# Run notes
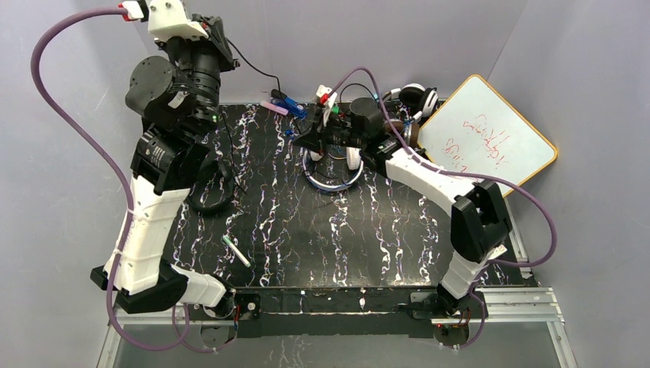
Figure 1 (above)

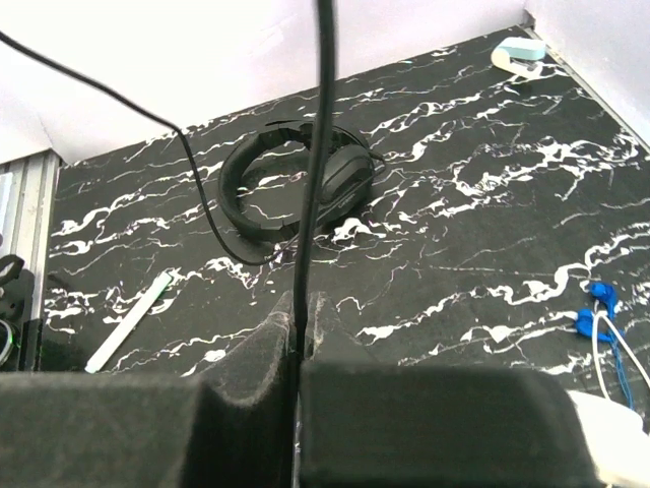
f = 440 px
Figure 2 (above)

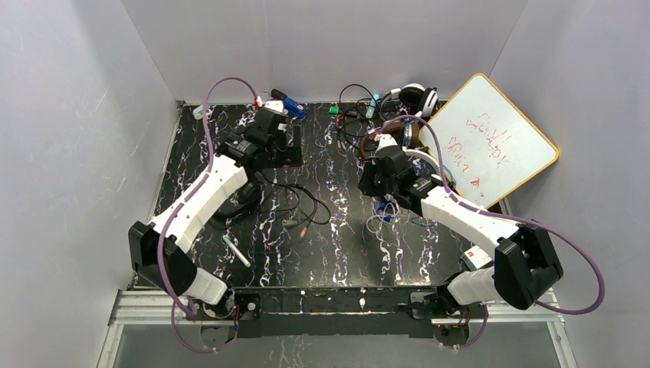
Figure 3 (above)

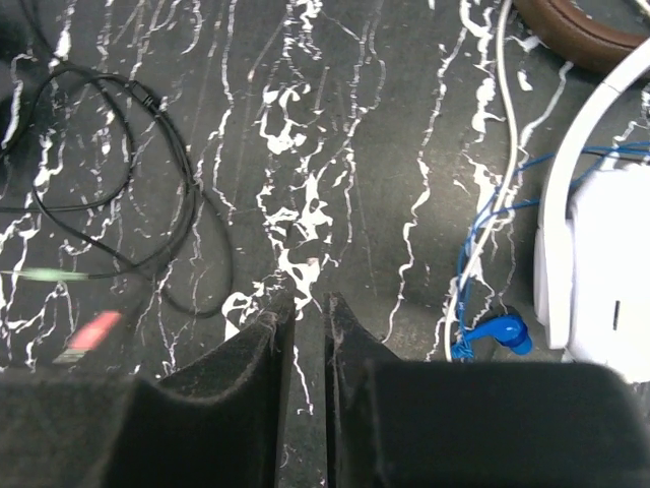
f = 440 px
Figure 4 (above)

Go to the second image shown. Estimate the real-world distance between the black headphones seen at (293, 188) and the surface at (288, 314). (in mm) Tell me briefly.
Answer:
About 429 mm.
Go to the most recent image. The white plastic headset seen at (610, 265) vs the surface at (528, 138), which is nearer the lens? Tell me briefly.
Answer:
the white plastic headset seen at (610, 265)
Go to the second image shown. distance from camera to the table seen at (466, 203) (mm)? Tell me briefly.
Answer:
About 486 mm.
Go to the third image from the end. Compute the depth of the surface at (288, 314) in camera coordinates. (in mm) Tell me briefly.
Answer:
117 mm from the camera.
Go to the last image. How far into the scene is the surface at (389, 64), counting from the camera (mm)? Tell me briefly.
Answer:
Somewhere near 254 mm.
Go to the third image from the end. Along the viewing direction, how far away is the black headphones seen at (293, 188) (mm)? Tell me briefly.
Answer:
Maybe 536 mm.
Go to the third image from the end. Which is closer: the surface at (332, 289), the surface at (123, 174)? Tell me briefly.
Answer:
That's the surface at (332, 289).
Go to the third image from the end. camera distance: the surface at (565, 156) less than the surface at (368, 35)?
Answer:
yes
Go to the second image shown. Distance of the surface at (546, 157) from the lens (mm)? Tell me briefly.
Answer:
About 507 mm from the camera.
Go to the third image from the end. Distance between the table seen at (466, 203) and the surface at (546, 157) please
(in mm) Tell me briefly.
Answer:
It's about 117 mm.
